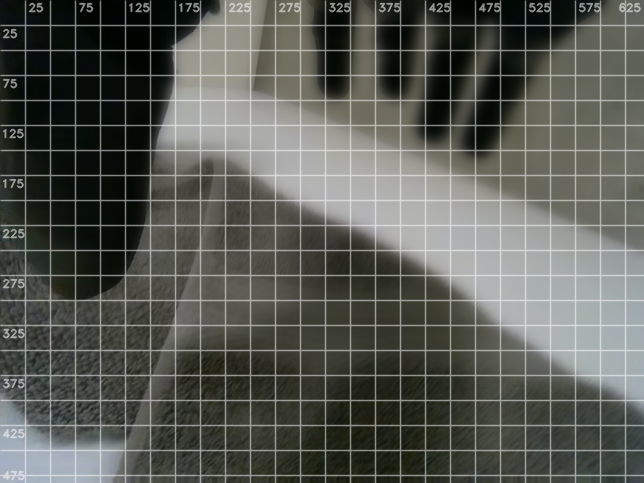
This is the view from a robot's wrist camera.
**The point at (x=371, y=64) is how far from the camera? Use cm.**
About 75.4 centimetres.

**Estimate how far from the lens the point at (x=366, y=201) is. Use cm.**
About 49.4 centimetres.

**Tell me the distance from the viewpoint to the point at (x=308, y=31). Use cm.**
About 82.8 centimetres.

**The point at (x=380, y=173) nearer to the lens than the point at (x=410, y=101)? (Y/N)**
Y.

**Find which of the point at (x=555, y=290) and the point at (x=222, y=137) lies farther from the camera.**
The point at (x=222, y=137).

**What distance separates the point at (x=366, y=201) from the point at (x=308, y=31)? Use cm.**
About 51.9 centimetres.

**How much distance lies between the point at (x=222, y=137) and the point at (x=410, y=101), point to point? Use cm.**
About 35.8 centimetres.

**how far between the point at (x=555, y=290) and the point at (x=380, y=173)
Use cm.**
About 28.3 centimetres.

